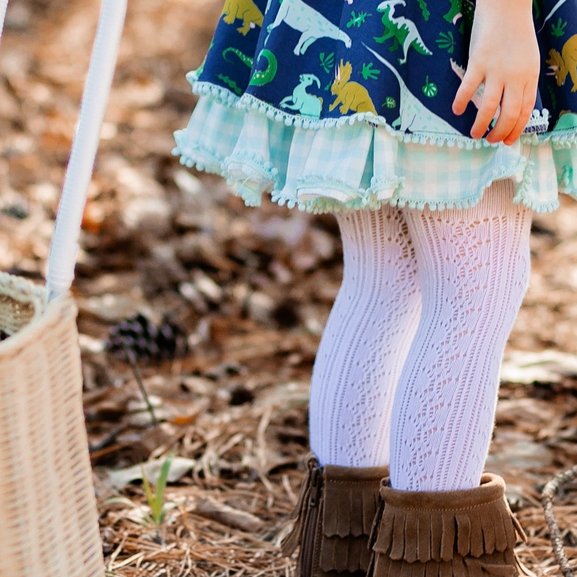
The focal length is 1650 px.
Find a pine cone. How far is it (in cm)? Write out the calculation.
Location: (147, 339)
Opposite edges: (109, 338), (187, 341)
Size in pixels = sqrt((187 - 109)**2 + (341 - 338)**2) = 78 px
Real size ~ 7.4 cm
Depth = focal length * real size / size in pixels = 1650 * 7.4 / 78 = 156.5 cm
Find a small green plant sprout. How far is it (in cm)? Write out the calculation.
Location: (158, 493)
Opposite edges: (154, 526), (169, 454)
Size in pixels = sqrt((169 - 154)**2 + (526 - 454)**2) = 74 px
Real size ~ 5.6 cm
Depth = focal length * real size / size in pixels = 1650 * 5.6 / 74 = 124.9 cm
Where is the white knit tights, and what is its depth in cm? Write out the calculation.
Location: (421, 341)
Opposite edges: (394, 485), (494, 183)
Size in pixels = sqrt((494 - 394)**2 + (485 - 183)**2) = 318 px
Real size ~ 21.1 cm
Depth = focal length * real size / size in pixels = 1650 * 21.1 / 318 = 109.5 cm
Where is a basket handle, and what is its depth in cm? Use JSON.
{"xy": [93, 73], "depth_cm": 94.4}
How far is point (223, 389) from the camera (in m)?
1.52
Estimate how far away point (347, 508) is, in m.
1.15
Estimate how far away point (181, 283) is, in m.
1.69
